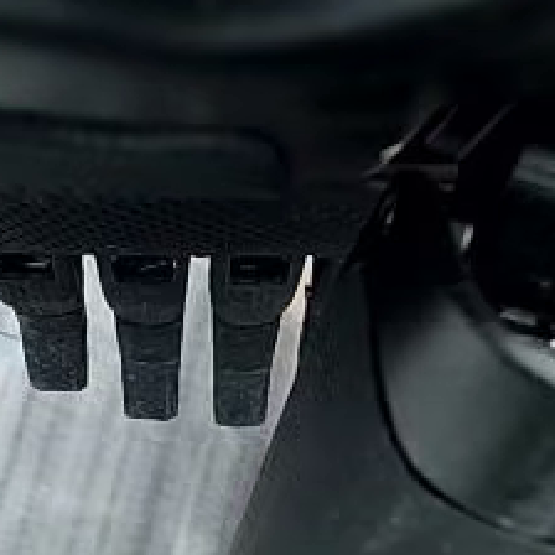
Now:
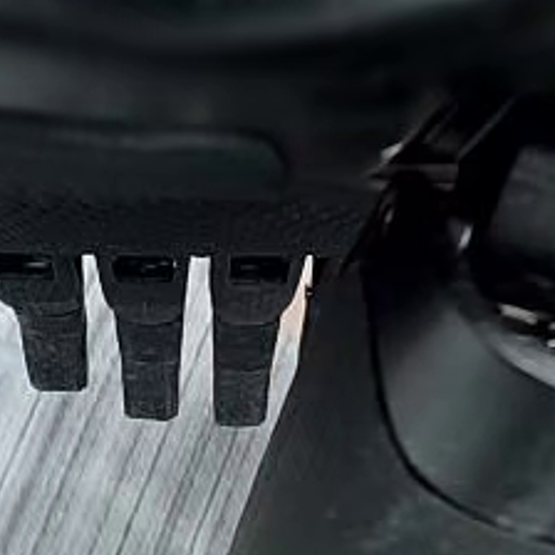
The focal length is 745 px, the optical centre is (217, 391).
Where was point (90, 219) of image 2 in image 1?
on the gripper
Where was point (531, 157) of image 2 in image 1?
on the gripper
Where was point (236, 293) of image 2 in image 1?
on the gripper
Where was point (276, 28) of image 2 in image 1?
on the gripper
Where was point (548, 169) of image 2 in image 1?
on the gripper
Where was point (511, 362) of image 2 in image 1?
on the gripper
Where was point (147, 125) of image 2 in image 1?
on the gripper
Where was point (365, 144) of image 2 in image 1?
on the gripper
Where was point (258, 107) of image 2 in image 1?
on the gripper
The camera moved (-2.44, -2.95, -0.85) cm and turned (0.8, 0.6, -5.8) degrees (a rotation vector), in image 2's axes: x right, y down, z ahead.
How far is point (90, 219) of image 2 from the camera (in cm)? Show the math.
In image 1: it moves with the camera, so can't triangulate
Estimated depth ≈ 9.0 cm
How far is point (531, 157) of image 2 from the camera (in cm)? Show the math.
In image 1: it moves with the camera, so can't triangulate
Estimated depth ≈ 5.3 cm
